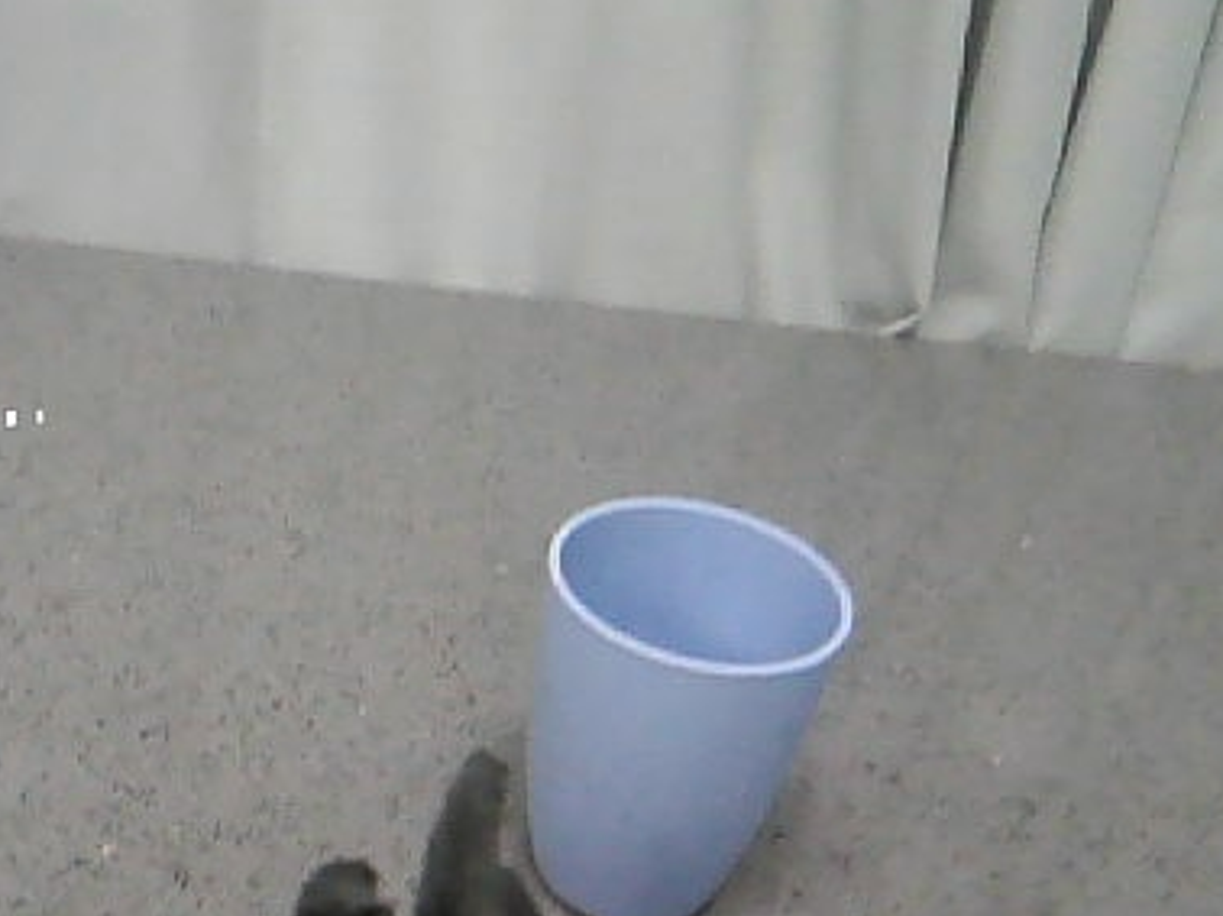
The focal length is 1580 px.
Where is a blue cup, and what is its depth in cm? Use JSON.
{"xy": [684, 710], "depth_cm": 38.2}
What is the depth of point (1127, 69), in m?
0.736
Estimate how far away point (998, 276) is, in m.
0.791
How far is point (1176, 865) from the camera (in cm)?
49.8
